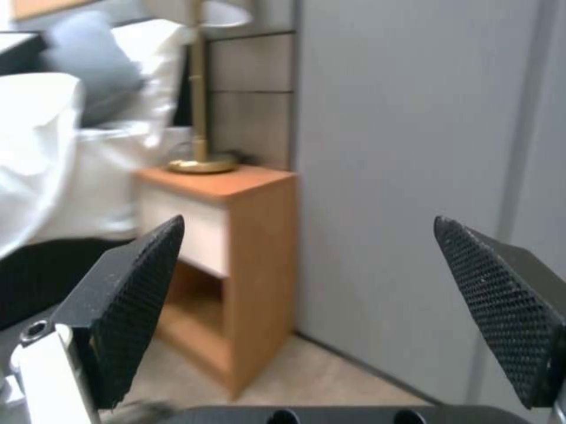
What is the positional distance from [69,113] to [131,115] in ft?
0.370

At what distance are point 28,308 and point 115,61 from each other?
0.453 metres

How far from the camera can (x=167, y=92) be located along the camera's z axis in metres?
0.647

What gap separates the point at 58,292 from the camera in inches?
26.10

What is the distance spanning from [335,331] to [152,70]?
742 millimetres

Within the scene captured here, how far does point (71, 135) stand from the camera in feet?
1.939

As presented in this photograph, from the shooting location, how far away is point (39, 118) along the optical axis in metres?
0.551

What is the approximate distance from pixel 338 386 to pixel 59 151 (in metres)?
0.745

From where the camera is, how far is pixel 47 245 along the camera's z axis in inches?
24.65

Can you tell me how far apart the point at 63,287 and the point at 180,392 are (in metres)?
0.334

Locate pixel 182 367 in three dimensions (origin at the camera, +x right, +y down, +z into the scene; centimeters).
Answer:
(-27.3, 31.8, 77.7)

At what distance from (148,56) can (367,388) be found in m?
0.782

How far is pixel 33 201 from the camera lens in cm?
55.7

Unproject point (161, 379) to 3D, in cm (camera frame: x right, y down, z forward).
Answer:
(-31.4, 32.8, 74.0)

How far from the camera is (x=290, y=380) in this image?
744 millimetres

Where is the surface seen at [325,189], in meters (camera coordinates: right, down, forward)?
(0.122, -0.046, 0.815)

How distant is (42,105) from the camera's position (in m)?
0.559

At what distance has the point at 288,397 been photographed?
2.327 ft
